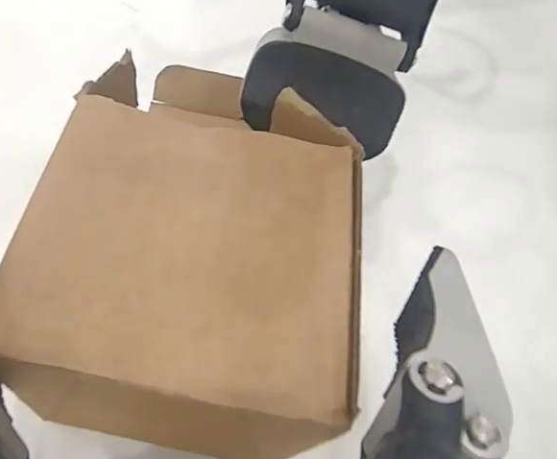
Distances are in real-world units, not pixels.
### Can you measure the point at (342, 54) to the point at (75, 240)?
11.4 cm

### Compared with the point at (94, 296), is the point at (75, 75) closer to the camera?
no

### What is the Euclidean distance between the point at (94, 296) and the point at (412, 134)?
21.5 cm

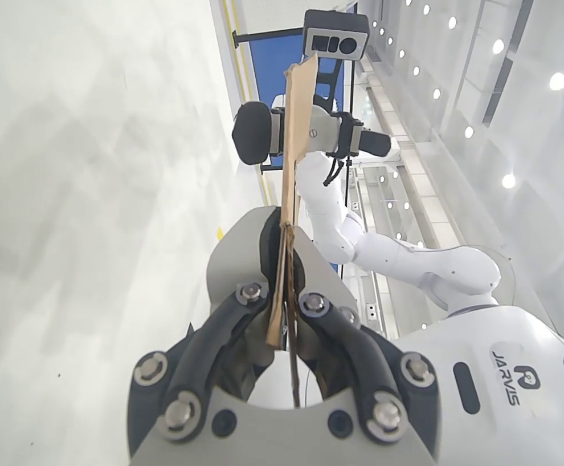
### Can you measure the point at (73, 88) to the point at (43, 97)?
3.2 cm

### Compared with the point at (108, 57), is the point at (43, 97) closer to the camera?
yes

### What is the Euclidean distance between the point at (257, 1) and the point at (108, 57)?
280.5 cm

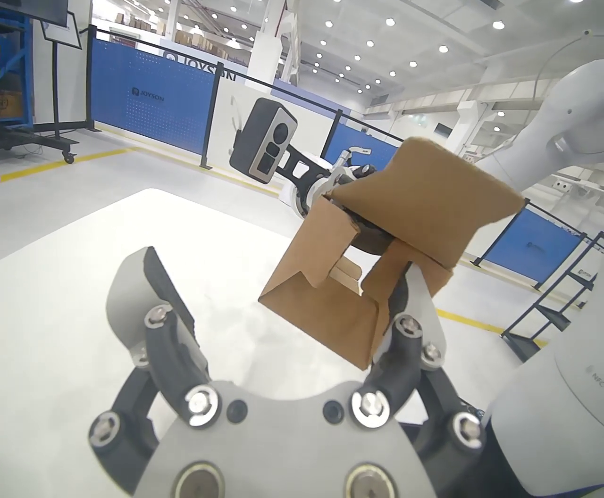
### Can you measure the point at (406, 147) to the point at (177, 372)?
11.9 cm

### Compared with the point at (177, 372), is the point at (311, 86) closer to the camera?
no

### What is the Euclidean distance between the point at (185, 216) and the point at (311, 86)?
680.2 cm

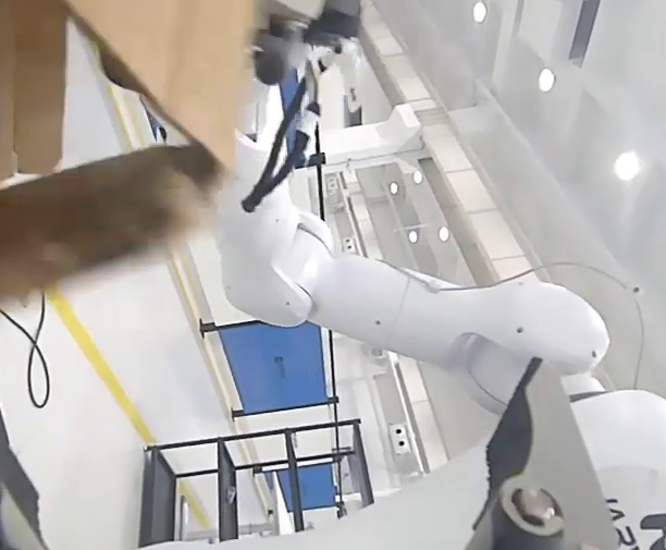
### Can you measure the point at (162, 388) to the point at (518, 168)?
438.6 cm

### Compared with the point at (467, 4), is the point at (162, 388) closer to the camera?
yes

### What is the Euclidean distance between the point at (596, 48) and the point at (593, 179)?
106.9 cm

